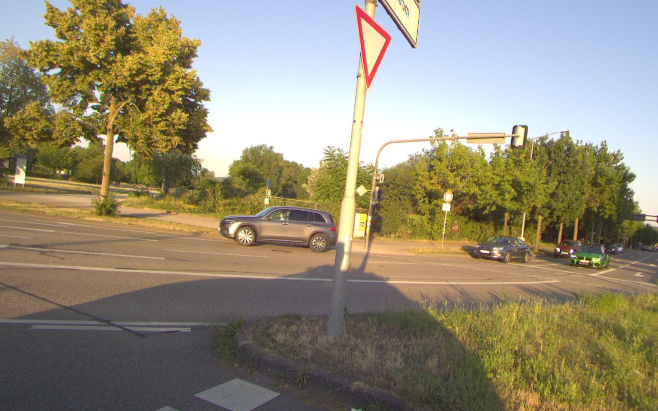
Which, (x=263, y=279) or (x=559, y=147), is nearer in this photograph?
(x=263, y=279)

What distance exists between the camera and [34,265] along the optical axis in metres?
8.23

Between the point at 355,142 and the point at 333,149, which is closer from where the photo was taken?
the point at 355,142

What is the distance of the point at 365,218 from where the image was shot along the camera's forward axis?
90.4 feet

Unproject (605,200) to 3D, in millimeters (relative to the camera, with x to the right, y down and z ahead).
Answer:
(34050, -550, 52253)

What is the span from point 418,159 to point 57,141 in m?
24.3

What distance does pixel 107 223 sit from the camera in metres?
18.9

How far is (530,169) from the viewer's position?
105 ft

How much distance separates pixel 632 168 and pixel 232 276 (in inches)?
2310

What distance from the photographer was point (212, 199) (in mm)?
35232

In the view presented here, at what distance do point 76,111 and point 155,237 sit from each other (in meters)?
8.42

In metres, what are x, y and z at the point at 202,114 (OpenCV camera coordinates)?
(-6.23, -4.35, 22.70)

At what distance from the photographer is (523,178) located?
30350 mm

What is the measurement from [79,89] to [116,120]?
1.78 meters

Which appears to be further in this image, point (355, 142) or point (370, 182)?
point (370, 182)

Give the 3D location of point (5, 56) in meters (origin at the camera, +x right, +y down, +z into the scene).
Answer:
(-20.01, -8.90, 29.48)

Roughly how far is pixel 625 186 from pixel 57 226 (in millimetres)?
59878

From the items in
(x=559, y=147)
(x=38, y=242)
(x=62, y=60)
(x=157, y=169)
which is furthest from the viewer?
(x=157, y=169)

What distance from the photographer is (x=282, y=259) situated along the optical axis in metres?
13.8

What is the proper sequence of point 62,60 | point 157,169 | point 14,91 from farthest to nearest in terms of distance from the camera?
point 157,169 > point 14,91 > point 62,60

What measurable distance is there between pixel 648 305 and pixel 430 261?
10139 millimetres

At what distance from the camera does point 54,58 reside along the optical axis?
19624 millimetres

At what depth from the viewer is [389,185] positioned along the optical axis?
31.8 m
